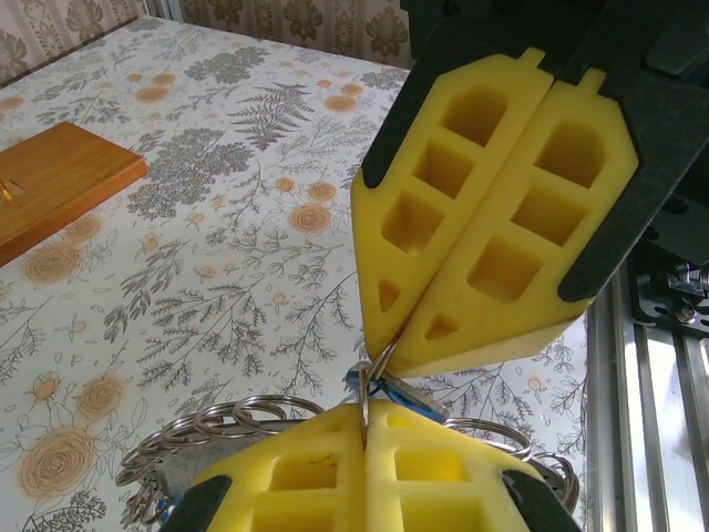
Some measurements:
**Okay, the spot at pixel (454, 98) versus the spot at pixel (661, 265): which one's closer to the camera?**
spot at pixel (454, 98)

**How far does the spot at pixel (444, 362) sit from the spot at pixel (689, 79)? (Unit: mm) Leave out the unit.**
63

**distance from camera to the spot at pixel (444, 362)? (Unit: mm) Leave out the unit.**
83

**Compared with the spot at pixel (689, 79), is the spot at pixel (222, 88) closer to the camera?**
no

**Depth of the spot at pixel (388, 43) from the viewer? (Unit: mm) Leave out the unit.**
663

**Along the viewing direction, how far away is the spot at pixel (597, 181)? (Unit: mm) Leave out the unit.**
73

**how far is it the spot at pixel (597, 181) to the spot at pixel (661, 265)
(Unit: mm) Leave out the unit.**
380

